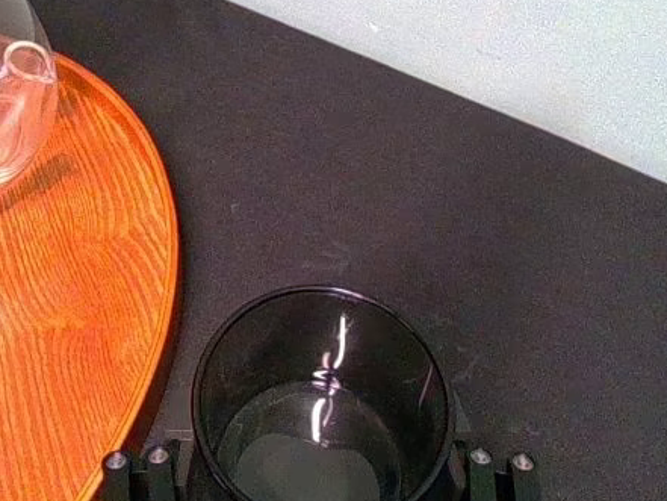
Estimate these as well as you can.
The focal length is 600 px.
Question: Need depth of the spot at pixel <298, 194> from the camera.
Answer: Approx. 274mm.

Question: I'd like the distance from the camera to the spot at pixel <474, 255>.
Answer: Approx. 261mm.

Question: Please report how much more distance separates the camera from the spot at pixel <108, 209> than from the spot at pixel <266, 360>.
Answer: Approx. 66mm.

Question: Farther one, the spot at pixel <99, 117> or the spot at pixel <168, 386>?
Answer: The spot at pixel <99, 117>.

